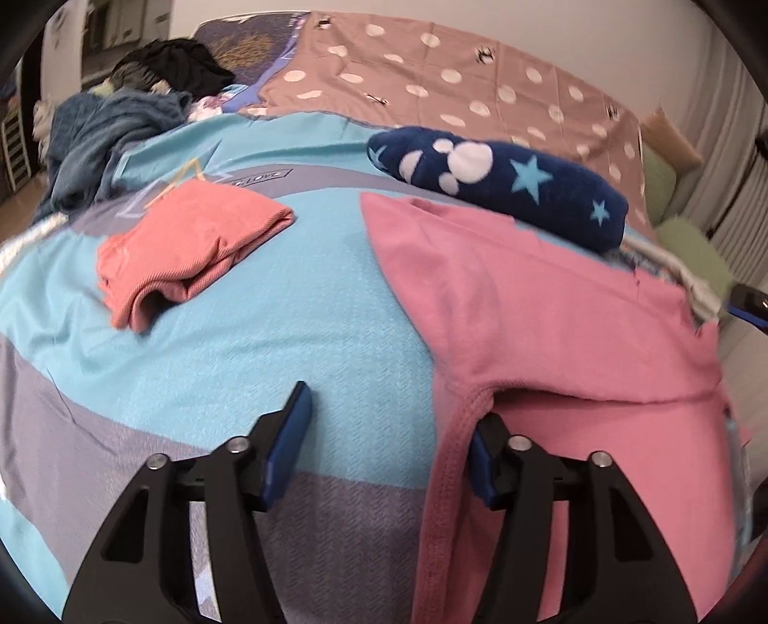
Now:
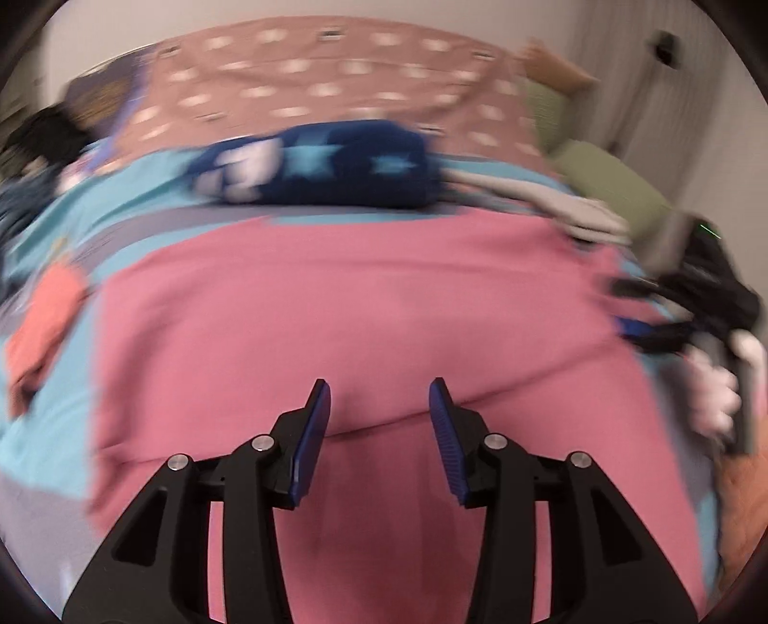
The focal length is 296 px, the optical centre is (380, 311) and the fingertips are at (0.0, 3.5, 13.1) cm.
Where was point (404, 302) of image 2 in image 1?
[634, 331]
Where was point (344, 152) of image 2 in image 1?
[555, 183]
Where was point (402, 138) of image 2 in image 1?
[606, 193]
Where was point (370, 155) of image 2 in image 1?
[593, 200]
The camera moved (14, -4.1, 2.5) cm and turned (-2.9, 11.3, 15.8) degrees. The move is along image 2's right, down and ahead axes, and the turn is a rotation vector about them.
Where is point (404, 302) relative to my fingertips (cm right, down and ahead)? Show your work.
In image 1: (634, 331)
Lens distortion: too large to triangulate
Estimated depth ≈ 19.6 cm
Right of the camera = (x - centre x) * depth / focal length = (404 - 380) * 19.6 / 296 = 1.6 cm
Down from the camera = (y - centre y) * depth / focal length = (302 - 311) * 19.6 / 296 = -0.6 cm
Offset = (right, down, depth) - fingertips = (1.6, -0.6, 19.6) - (0.0, 3.5, 13.1) = (1.6, -4.1, 6.5) cm
Between the fingers? no
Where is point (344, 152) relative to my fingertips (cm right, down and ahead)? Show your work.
In image 1: (555, 183)
Lens distortion: too large to triangulate
Estimated depth ≈ 27.0 cm
Right of the camera ≈ -3.7 cm
Down from the camera ≈ -16.3 cm
Offset = (right, down, depth) - fingertips = (-3.7, -16.3, 27.0) - (0.0, 3.5, 13.1) = (-3.7, -19.8, 13.9) cm
Between the fingers? no
